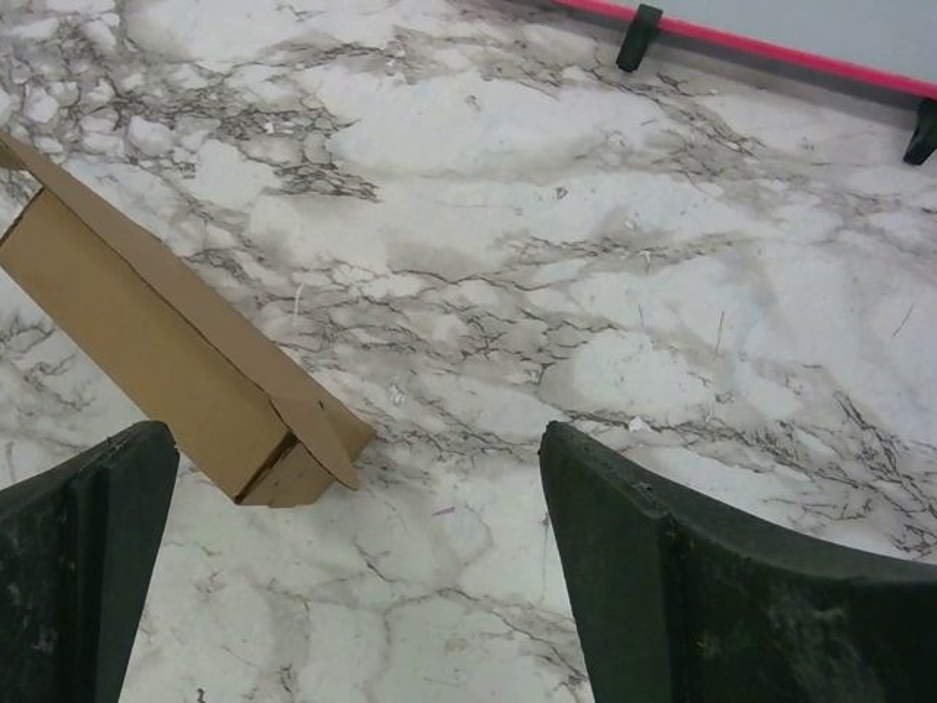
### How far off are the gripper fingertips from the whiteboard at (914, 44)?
Approx. 34.2 centimetres

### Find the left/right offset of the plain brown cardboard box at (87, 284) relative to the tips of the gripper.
Left 12.5 centimetres

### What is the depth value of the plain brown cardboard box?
Approx. 28.5 centimetres

